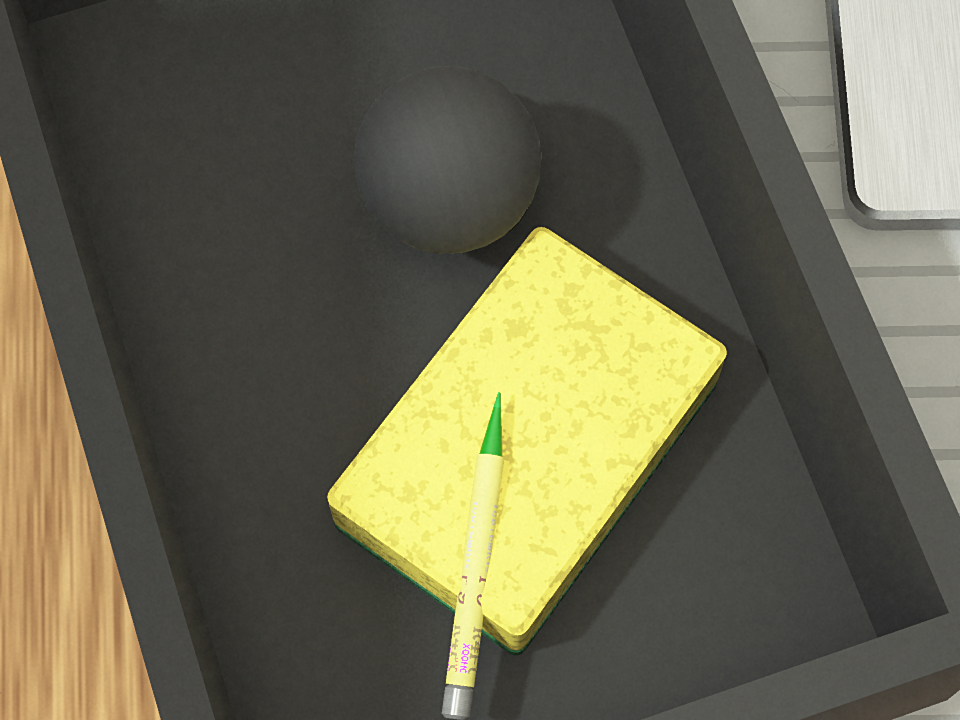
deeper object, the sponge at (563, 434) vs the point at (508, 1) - the point at (508, 1)
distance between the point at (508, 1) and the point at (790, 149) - 5.3 inches
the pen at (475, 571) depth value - 20.4 inches
